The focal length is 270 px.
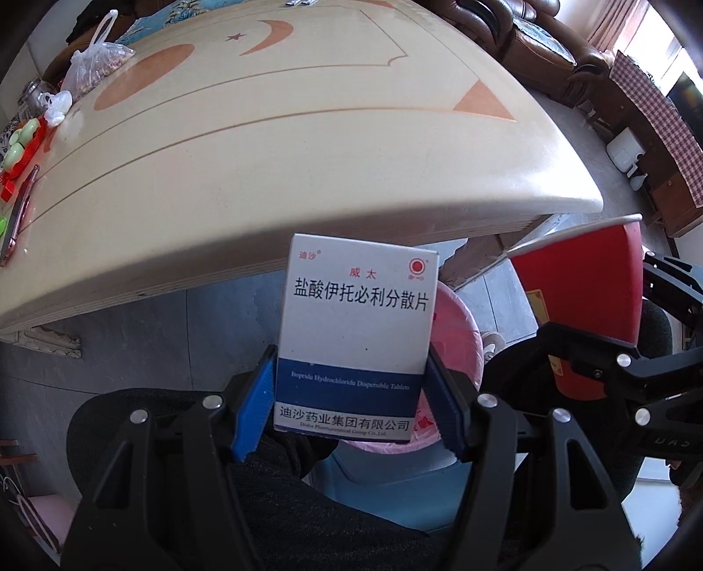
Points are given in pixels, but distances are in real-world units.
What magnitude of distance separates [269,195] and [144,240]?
107 millimetres

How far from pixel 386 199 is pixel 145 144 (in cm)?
25.2

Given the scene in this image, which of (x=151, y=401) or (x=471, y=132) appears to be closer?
(x=151, y=401)

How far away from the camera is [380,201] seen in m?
0.187

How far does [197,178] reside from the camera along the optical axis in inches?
7.10

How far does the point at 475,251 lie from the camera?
0.478 metres

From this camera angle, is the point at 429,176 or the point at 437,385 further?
the point at 429,176

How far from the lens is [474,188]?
0.201m

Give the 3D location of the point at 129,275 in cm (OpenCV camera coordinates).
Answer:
(-17.9, -0.5, 16.3)

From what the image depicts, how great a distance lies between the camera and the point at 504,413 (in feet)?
0.214

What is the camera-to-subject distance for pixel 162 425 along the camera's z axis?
0.063 metres

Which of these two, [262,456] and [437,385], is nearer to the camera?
[437,385]

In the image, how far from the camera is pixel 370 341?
10.3 centimetres

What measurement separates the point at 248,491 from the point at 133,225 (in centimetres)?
23.4

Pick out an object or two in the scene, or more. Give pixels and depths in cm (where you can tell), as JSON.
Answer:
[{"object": "pink liner", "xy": [457, 325], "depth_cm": 39.0}, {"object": "big cream table", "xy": [308, 145], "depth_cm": 19.7}, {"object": "knotted plastic bag", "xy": [95, 66]}, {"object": "white-and-navy cardboard medicine box", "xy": [356, 334], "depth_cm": 10.3}]

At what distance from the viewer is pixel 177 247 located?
0.164 metres

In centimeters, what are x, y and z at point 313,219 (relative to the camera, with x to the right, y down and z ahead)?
(-2.6, -4.3, 18.0)

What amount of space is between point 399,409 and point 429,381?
0.017 meters
